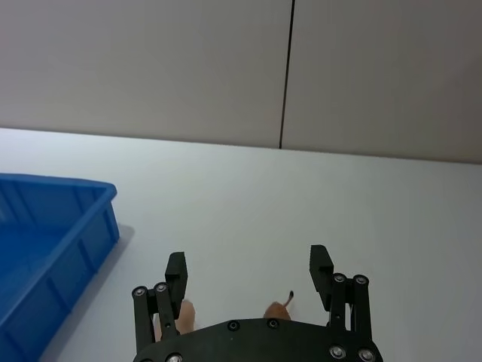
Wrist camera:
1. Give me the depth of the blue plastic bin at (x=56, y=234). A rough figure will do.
The blue plastic bin at (x=56, y=234) lies at roughly 0.36m from the camera.
